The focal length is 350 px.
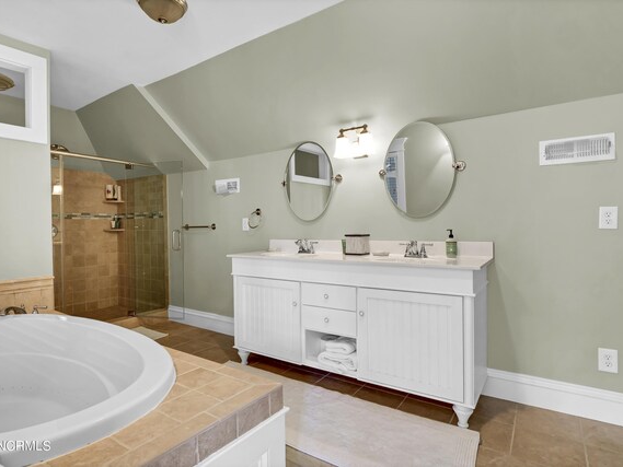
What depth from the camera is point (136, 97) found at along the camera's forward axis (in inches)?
128

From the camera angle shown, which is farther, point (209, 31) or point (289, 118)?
point (289, 118)

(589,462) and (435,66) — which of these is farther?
(435,66)

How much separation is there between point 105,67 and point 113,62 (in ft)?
0.40

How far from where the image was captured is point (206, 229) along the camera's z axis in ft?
12.2

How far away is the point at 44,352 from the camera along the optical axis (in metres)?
1.79

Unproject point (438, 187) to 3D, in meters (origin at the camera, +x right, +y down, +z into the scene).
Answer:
(0.84, -0.31, 2.36)

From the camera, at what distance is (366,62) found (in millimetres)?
2265

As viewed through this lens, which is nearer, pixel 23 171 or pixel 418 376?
pixel 418 376

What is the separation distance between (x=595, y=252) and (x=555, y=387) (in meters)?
0.80

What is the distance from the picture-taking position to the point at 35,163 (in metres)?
2.44

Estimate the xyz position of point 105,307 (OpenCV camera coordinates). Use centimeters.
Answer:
(-248, 90, 416)

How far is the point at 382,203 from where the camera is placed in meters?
2.60

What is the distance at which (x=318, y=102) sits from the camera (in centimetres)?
265

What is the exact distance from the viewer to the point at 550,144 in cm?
204

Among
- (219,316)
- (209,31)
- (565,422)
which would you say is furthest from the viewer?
(219,316)

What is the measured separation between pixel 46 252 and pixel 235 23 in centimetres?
208

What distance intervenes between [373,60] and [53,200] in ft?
10.3

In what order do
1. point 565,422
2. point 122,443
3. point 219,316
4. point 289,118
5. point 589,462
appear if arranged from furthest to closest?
point 219,316 → point 289,118 → point 565,422 → point 589,462 → point 122,443

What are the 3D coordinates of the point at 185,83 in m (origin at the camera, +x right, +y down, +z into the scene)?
(-1.08, -1.28, 2.97)

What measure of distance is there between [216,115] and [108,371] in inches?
91.4

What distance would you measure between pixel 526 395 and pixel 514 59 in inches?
76.1

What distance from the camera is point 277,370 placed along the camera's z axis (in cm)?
262
